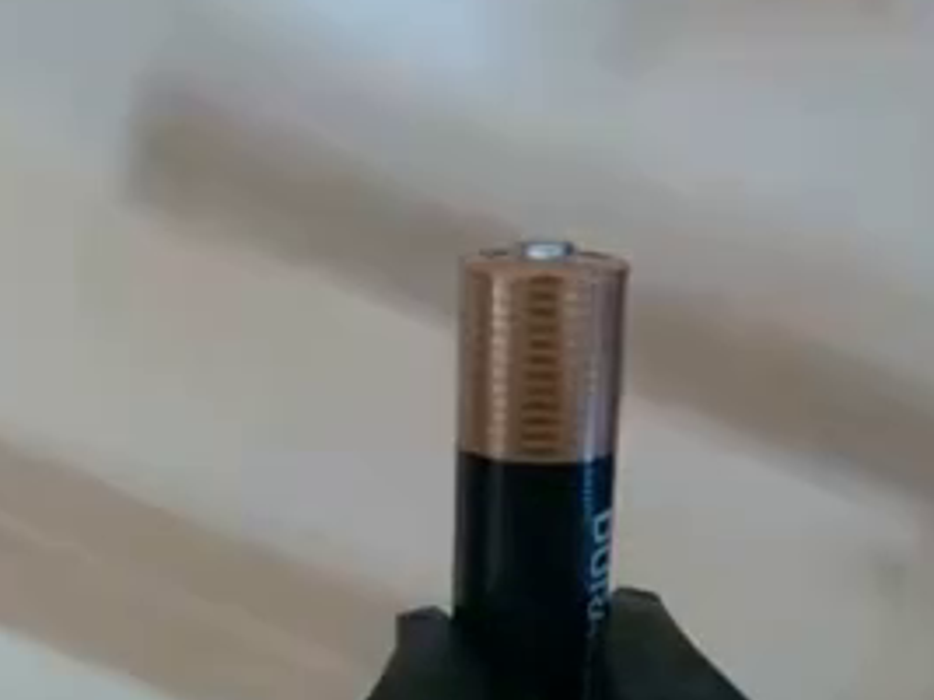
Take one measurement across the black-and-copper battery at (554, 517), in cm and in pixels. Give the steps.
Actual size ≈ 1.3 cm
Opposite edges: (460, 515), (610, 519)
Apparent size = √((610 − 460)² + (519 − 515)²) = 150 px
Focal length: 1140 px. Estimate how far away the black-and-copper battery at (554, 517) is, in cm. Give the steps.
Distance = focal length × actual size / apparent size = 1140 × 1.3 / 150 = 9.9 cm
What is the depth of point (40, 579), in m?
0.23
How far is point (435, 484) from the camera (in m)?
0.22
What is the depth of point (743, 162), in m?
0.20
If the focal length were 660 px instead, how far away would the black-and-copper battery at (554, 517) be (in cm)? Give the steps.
Distance = focal length × actual size / apparent size = 660 × 1.3 / 150 = 5.7 cm
